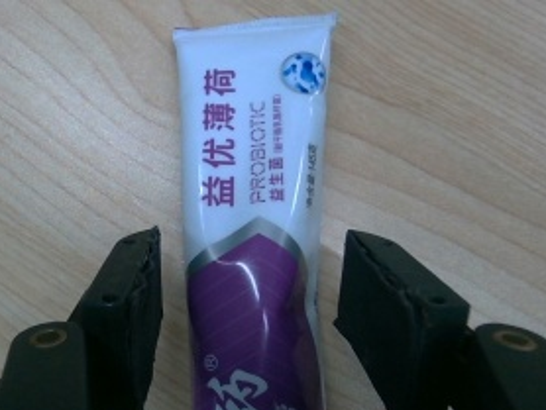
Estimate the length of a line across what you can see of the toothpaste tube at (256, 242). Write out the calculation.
Real size ≈ 3.2 cm
Opposite edges: (185, 245), (318, 241)
Size in the image = √((318 − 185)² + (245 − 241)²) = 133 px
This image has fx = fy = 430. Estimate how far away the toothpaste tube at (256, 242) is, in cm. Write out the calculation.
Distance from the camera = focal length × real size / size in the image = 430 × 3.2 / 133 = 10.3 cm
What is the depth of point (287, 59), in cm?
11.1
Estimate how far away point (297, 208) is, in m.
0.101
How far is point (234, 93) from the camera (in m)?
0.110
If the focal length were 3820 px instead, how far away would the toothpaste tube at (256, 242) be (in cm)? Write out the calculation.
Distance from the camera = focal length × real size / size in the image = 3820 × 3.2 / 133 = 91.9 cm
